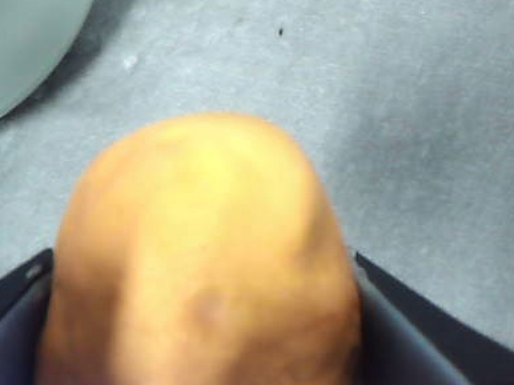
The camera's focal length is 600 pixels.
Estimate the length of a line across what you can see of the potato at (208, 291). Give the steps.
Real span ≈ 5.4 cm
Edge pixels: (52, 291), (357, 291)
Span in the image = 357 - 52 = 305 px
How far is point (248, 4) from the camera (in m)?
0.34
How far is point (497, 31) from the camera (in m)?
0.32
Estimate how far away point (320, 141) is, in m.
0.32
